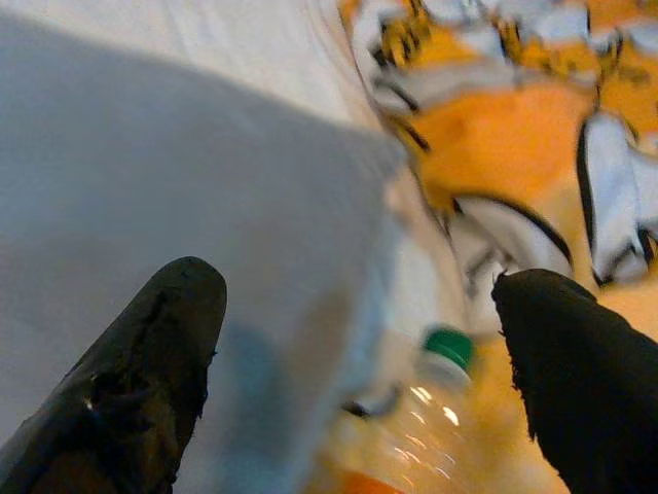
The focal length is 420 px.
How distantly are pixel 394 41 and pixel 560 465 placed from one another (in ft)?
1.273

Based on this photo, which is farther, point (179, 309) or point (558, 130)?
point (558, 130)

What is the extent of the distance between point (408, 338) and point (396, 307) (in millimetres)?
24

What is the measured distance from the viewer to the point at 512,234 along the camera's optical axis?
0.845 feet

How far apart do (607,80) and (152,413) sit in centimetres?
49.2

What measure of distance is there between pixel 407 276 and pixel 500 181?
3.37 inches

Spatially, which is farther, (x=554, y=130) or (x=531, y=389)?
(x=554, y=130)

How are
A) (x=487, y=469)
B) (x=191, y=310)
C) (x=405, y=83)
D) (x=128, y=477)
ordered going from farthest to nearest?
(x=405, y=83)
(x=487, y=469)
(x=191, y=310)
(x=128, y=477)

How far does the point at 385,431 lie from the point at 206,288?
15.4 centimetres

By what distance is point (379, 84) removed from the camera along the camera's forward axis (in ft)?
1.198

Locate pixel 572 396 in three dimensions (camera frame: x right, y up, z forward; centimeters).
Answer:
(4.2, -2.7, 7.2)

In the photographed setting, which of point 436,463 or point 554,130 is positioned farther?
point 554,130

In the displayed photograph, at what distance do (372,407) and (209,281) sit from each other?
152mm

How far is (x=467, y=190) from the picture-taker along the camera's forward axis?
0.899 ft

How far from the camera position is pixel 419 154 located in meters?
0.304

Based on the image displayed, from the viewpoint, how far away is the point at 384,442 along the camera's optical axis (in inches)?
7.94

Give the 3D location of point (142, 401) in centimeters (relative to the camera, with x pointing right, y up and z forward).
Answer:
(-2.8, -2.4, 6.3)

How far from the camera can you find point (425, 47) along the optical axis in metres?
0.377

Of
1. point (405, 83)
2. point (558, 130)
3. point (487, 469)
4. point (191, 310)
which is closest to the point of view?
point (191, 310)

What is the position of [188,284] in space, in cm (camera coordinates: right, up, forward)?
(-2.9, -0.9, 8.5)

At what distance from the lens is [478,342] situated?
0.808 ft

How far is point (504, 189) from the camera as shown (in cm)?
26.3

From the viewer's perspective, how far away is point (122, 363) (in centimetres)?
6.2
